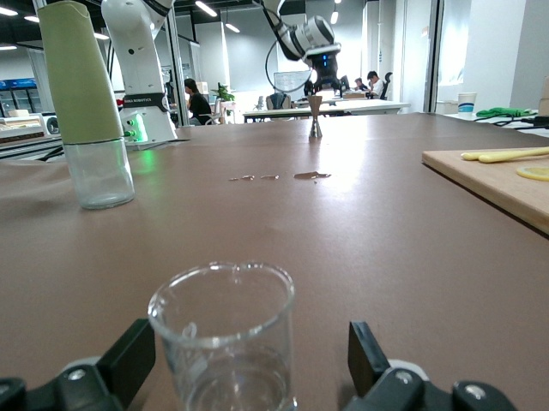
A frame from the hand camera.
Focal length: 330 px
1. What's the distance from my viewpoint to the tumbler @ (225, 343)?
approx. 13.8 centimetres
2. how far sideways is the tumbler @ (225, 343) from the tool tip
1.1 centimetres to the left
